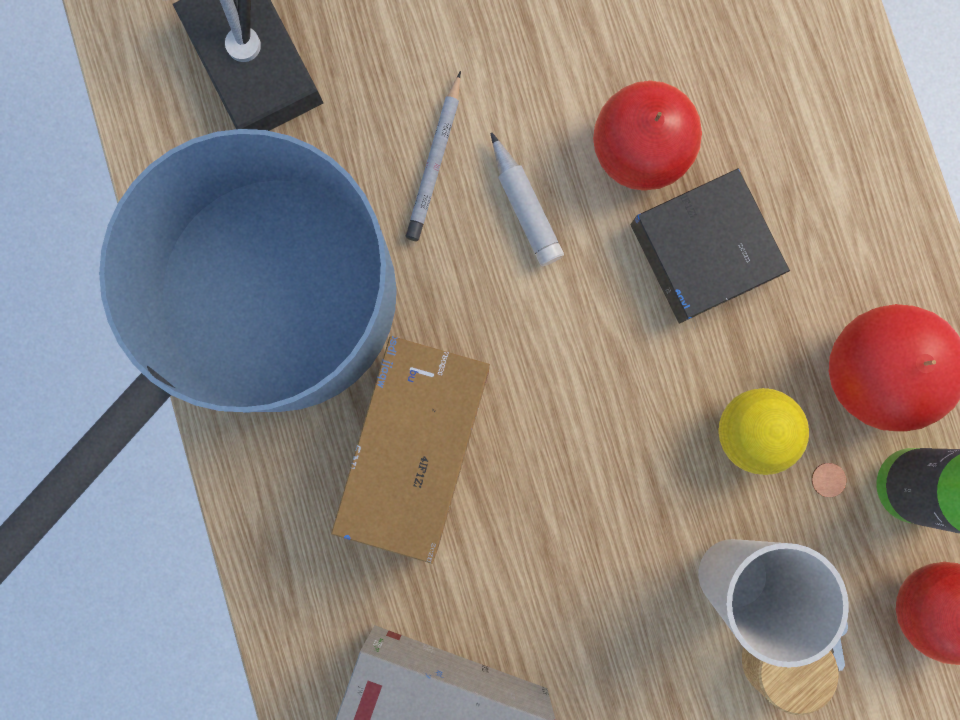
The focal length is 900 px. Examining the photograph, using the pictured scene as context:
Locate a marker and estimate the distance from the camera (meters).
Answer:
(526, 206), 0.615 meters

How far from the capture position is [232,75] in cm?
61.2

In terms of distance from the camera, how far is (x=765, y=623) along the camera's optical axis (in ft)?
1.86

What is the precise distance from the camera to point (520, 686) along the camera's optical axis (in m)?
0.59

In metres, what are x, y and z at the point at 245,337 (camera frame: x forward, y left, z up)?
(0.622, 0.162, 0.016)

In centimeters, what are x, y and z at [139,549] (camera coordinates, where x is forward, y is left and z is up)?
(146.4, 55.4, -30.8)

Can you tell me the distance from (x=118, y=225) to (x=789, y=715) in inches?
21.10

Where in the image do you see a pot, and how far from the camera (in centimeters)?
(227, 297), 62.4 centimeters

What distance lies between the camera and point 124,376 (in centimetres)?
148.7

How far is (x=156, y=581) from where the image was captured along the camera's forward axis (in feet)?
4.79

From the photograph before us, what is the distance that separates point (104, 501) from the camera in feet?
4.83

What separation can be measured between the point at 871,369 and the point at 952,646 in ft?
0.58

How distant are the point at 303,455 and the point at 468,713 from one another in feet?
0.67

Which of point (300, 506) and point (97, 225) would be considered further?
point (97, 225)

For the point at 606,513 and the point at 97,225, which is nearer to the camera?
the point at 606,513

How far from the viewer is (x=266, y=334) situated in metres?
0.62

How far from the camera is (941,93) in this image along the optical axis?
5.003 feet

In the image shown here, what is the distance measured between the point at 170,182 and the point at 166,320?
4.07 inches

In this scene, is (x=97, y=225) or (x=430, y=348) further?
(x=97, y=225)
